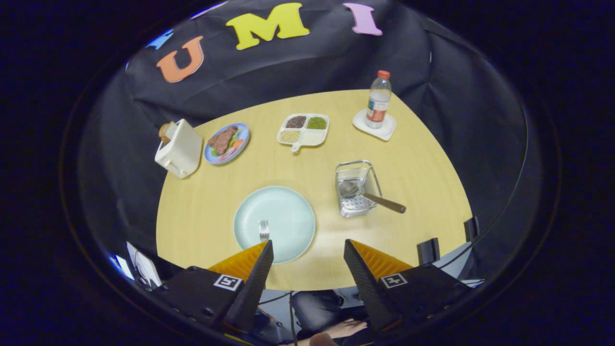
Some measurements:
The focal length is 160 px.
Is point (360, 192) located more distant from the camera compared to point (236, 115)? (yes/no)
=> no
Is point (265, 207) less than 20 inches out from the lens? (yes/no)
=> yes
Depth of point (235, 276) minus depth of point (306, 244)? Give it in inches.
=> -8.7 inches
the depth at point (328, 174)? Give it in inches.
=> 15.5 inches
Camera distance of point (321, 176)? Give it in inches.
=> 15.5 inches
